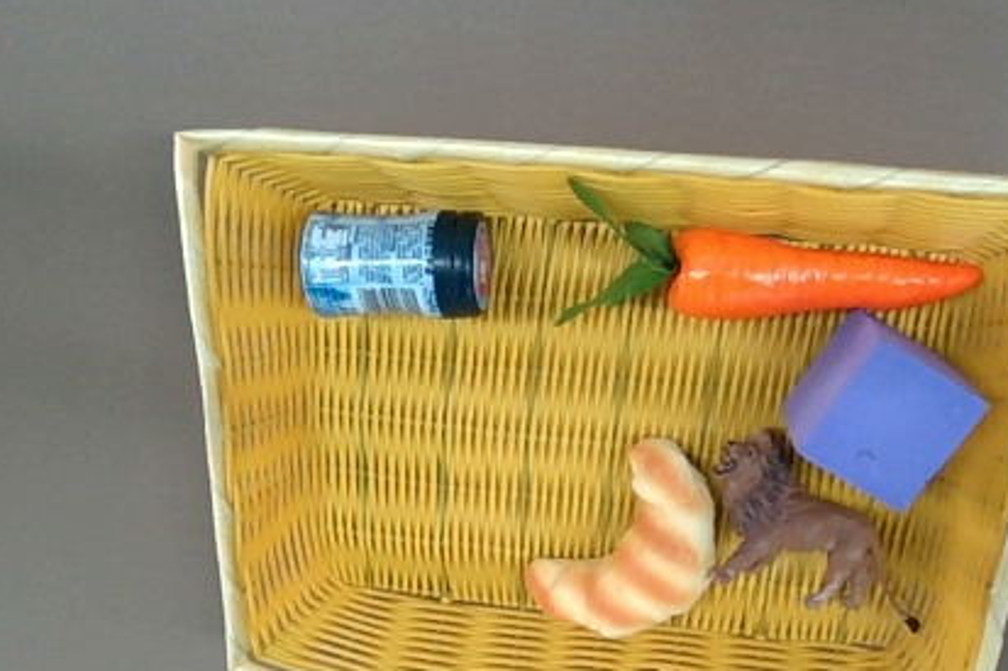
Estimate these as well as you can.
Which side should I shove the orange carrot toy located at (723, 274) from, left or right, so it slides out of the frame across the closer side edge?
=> Left.
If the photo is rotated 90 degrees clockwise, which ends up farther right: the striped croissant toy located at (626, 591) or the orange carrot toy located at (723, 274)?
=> The orange carrot toy.
